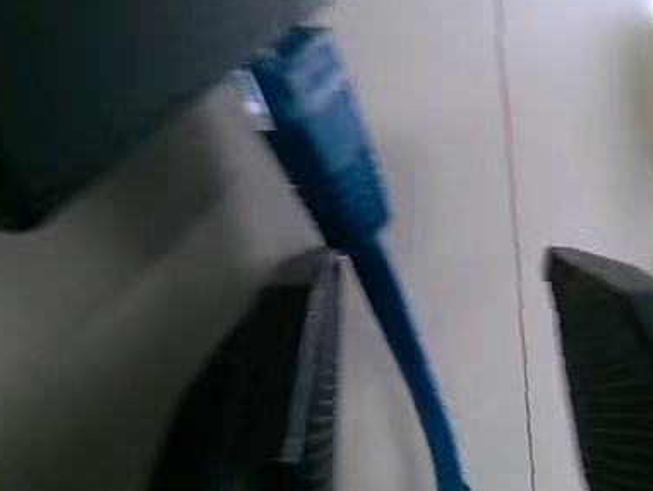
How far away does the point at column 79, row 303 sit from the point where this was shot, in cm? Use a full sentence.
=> Measured from the camera, the point at column 79, row 303 is 7.4 cm away.
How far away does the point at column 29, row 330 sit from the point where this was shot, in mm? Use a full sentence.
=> The estimated depth of the point at column 29, row 330 from the camera is 70 mm.
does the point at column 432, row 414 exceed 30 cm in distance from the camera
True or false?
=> False
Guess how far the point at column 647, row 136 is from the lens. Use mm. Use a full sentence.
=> The point at column 647, row 136 sits 289 mm from the camera.
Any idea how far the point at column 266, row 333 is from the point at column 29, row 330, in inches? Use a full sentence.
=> The distance separating the point at column 266, row 333 and the point at column 29, row 330 is roughly 1.0 in.
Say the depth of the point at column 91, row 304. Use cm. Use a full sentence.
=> The camera is separated from the point at column 91, row 304 by 7.5 cm.
